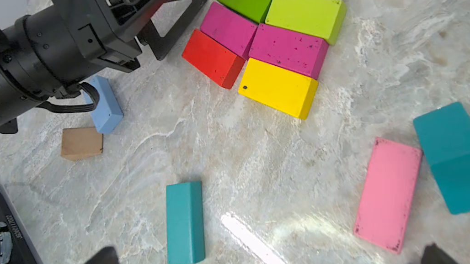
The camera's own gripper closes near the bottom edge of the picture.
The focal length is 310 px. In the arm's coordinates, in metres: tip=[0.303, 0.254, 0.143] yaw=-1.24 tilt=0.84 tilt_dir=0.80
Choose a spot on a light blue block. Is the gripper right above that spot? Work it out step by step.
Light blue block: at (454, 145)
Going straight down, the gripper lands at: (359, 220)
Gap right in the picture ≈ 0.057 m
Gap up in the picture ≈ 0.041 m
Picture right, in the arm's axes = (cos(yaw), sin(yaw)) = (cos(-1.24), sin(-1.24)) = (0.325, -0.946)
Picture up, in the arm's axes = (-sin(yaw), cos(yaw)) = (0.946, 0.325)
Move = gap right * picture right + gap up * picture up = 0.057 * (0.325, -0.946) + 0.041 * (0.946, 0.325) = (0.057, -0.041) m
New position = tip + move = (0.303, 0.254) + (0.057, -0.041) = (0.360, 0.213) m
Distance to move = sqrt(0.057^2 + (-0.041)^2) = 0.070 m
Lined up (within 0.02 m)? 0.070 >= 0.02, so no
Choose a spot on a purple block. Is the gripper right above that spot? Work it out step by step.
Purple block: at (226, 25)
Going straight down, the gripper lands at: (359, 220)
Gap right in the picture ≈ -0.109 m
Gap up in the picture ≈ 0.147 m
Picture right, in the arm's axes = (cos(yaw), sin(yaw)) = (cos(-1.24), sin(-1.24)) = (0.325, -0.946)
Picture up, in the arm's axes = (-sin(yaw), cos(yaw)) = (0.946, 0.325)
Move = gap right * picture right + gap up * picture up = -0.109 * (0.325, -0.946) + 0.147 * (0.946, 0.325) = (0.104, 0.151) m
New position = tip + move = (0.303, 0.254) + (0.104, 0.151) = (0.407, 0.405) m
Distance to move = sqrt(0.104^2 + 0.151^2) = 0.183 m
Lined up (within 0.02 m)? 0.183 >= 0.02, so no
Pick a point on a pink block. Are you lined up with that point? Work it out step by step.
Pink block: at (393, 168)
Going straight down, the gripper lands at: (359, 220)
Gap right in the picture ≈ 0.023 m
Gap up in the picture ≈ 0.029 m
Picture right, in the arm's axes = (cos(yaw), sin(yaw)) = (cos(-1.24), sin(-1.24)) = (0.325, -0.946)
Picture up, in the arm's axes = (-sin(yaw), cos(yaw)) = (0.946, 0.325)
Move = gap right * picture right + gap up * picture up = 0.023 * (0.325, -0.946) + 0.029 * (0.946, 0.325) = (0.035, -0.012) m
New position = tip + move = (0.303, 0.254) + (0.035, -0.012) = (0.338, 0.242) m
Distance to move = sqrt(0.035^2 + (-0.012)^2) = 0.037 m
Lined up (within 0.02 m)? 0.037 >= 0.02, so no
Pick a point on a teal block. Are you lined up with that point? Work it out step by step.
Teal block: at (186, 248)
Going straight down, the gripper lands at: (359, 220)
Gap right in the picture ≈ -0.142 m
Gap up in the picture ≈ -0.028 m
Picture right, in the arm's axes = (cos(yaw), sin(yaw)) = (cos(-1.24), sin(-1.24)) = (0.325, -0.946)
Picture up, in the arm's axes = (-sin(yaw), cos(yaw)) = (0.946, 0.325)
Move = gap right * picture right + gap up * picture up = -0.142 * (0.325, -0.946) + (-0.028) * (0.946, 0.325) = (-0.073, 0.125) m
New position = tip + move = (0.303, 0.254) + (-0.073, 0.125) = (0.230, 0.379) m
Distance to move = sqrt((-0.073)^2 + 0.125^2) = 0.145 m
Lined up (within 0.02 m)? 0.145 >= 0.02, so no
